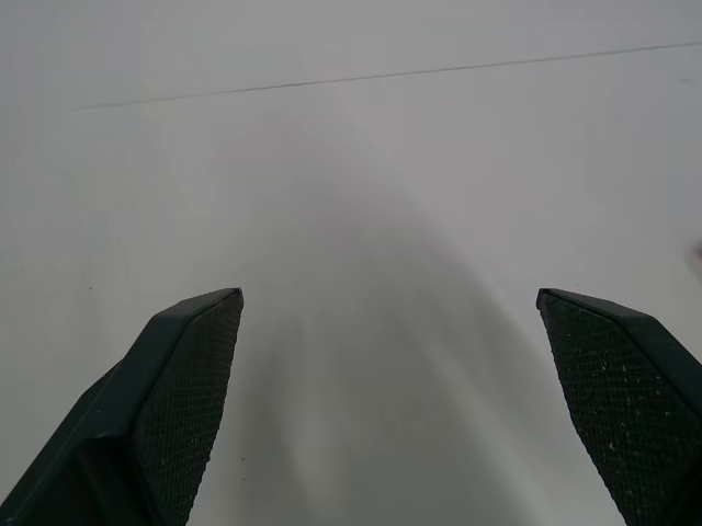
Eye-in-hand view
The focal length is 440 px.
**Can you tell if point x=473, y=441 is more than 8.1 cm away from the camera? Yes or no?**
yes

**Would you say point x=318, y=437 is behind point x=140, y=501, depth-wise, from the camera's view? Yes or no?**
yes

**How far back from the lens is point x=641, y=420? Reply in plain English.**
Approximately 6.7 cm.

**Of point x=517, y=489 and point x=483, y=379, which lies nearer to the camera? Reply in plain English.**
point x=517, y=489

**What is the distance between the camera and point x=486, y=476? Reply in plain English.**
Looks like 12.5 cm.

**Point x=641, y=420 to point x=140, y=501, how far? Reply in plain English.**
Close to 7.5 cm.

